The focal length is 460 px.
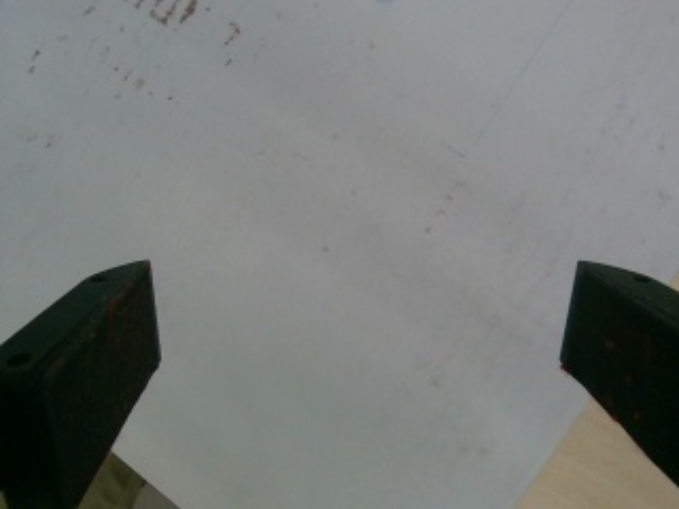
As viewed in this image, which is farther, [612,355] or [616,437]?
[616,437]

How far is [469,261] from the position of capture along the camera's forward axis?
28.1cm

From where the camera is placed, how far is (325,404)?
277 millimetres

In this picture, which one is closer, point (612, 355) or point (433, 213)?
point (612, 355)

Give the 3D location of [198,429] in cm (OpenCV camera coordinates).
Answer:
(-8.8, 10.9, 28.1)

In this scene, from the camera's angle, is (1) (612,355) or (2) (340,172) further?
(2) (340,172)

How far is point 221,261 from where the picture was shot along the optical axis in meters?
0.292

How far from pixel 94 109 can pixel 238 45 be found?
4.33 inches

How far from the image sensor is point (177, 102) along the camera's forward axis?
30.5cm

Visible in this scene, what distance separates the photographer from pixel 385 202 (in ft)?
0.946

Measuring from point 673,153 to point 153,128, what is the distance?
323 mm

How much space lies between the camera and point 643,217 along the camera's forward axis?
0.907 ft

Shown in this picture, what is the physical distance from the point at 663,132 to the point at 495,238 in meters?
0.116

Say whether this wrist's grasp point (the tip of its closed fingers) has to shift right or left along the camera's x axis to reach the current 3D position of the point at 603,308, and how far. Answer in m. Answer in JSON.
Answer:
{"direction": "right", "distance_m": 0.046}

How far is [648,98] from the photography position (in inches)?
11.17

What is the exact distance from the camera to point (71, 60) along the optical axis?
1.028 feet

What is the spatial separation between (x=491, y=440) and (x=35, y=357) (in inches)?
10.31

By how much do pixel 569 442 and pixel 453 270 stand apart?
116 millimetres

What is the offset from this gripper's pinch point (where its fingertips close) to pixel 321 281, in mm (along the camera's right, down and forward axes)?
(-14, 8, 173)

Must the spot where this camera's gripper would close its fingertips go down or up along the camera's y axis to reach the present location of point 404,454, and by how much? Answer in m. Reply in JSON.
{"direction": "down", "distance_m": 0.109}

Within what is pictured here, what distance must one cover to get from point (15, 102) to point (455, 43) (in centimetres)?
30.6

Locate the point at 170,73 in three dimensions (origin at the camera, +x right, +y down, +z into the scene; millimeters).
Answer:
(-115, -124, 307)

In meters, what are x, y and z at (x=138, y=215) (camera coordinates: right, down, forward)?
(-0.134, -0.026, 0.299)

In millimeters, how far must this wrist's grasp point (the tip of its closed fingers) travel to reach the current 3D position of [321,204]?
183

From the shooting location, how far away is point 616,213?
0.911 ft
